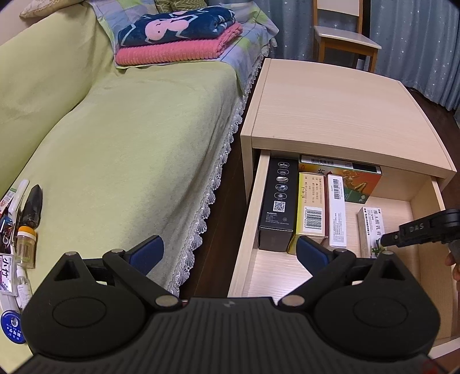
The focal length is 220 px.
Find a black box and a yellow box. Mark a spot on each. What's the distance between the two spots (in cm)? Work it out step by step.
Black box: at (277, 223), depth ≈ 27.1 cm
Yellow box: at (310, 223), depth ≈ 26.9 cm
Gap across the image ≈ 4.6 cm
Depth gap = 27.1 - 26.9 = 0.2 cm
Total distance = sqrt(gap across the image^2 + depth gap^2) = sqrt(4.6^2 + 0.2^2) = 4.6 cm
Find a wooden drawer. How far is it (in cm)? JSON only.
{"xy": [406, 196], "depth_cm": 32.5}
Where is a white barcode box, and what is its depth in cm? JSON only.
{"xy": [336, 233], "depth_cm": 25.7}
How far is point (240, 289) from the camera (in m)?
0.220
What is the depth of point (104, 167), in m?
0.393
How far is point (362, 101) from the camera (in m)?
0.347
